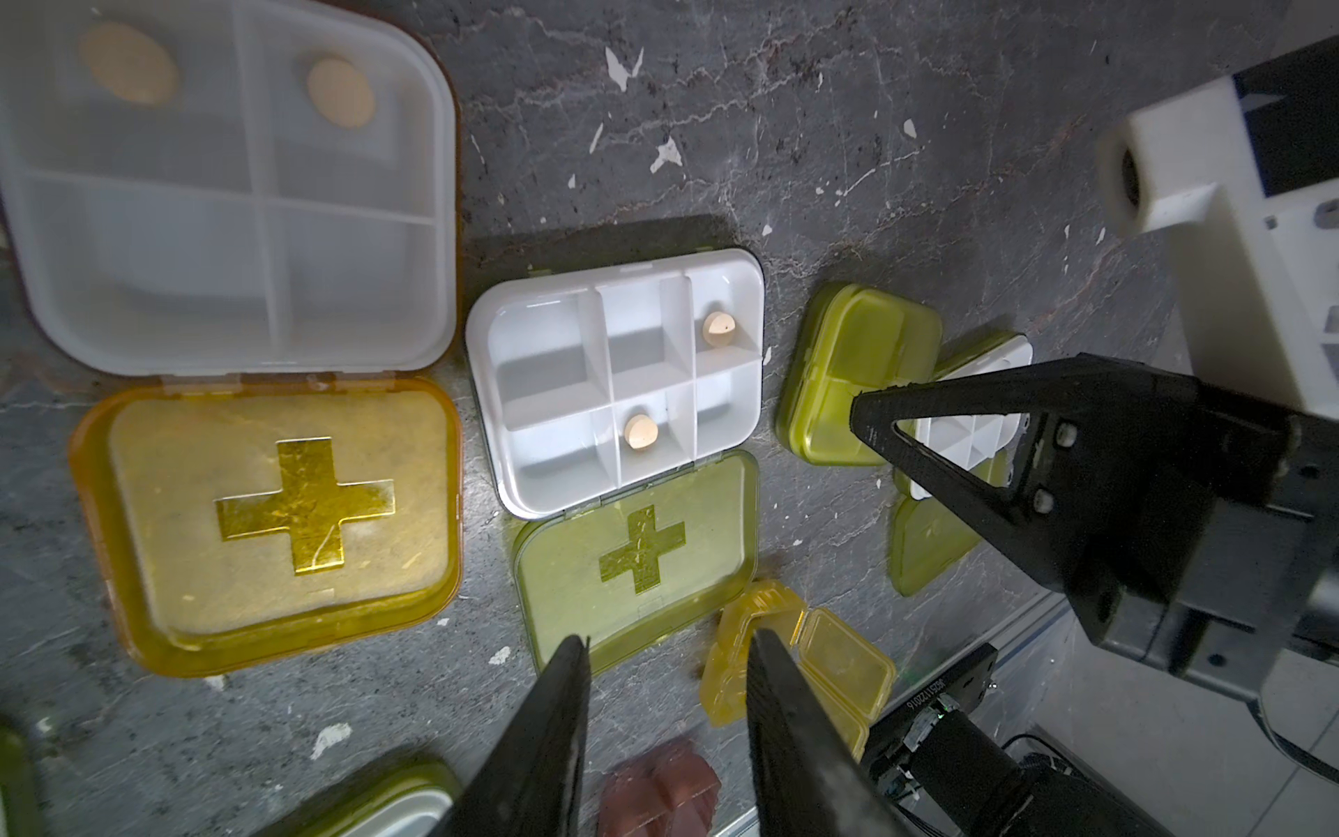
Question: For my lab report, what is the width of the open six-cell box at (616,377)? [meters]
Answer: 0.089 meters

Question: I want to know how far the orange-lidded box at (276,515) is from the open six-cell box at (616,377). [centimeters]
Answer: 9.1 centimeters

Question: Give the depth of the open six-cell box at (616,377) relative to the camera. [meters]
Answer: 0.138 meters

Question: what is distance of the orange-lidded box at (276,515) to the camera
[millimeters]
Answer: 116 millimeters

